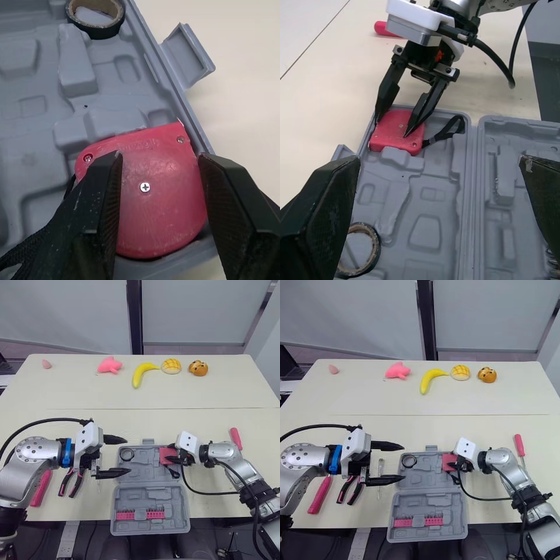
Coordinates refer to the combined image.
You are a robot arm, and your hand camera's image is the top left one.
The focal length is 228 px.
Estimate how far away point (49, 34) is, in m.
0.16
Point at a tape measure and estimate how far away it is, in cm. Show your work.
Pixel: (152, 175)
Edges: (125, 135), (166, 253)
Span in the image = sqrt((166 - 125)^2 + (253 - 135)^2) = 125 px
True span: about 5.5 cm
Depth = focal length * true span / span in the image = 228 * 5.5 / 125 = 10.0 cm
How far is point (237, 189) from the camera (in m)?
0.07
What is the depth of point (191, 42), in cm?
12.8
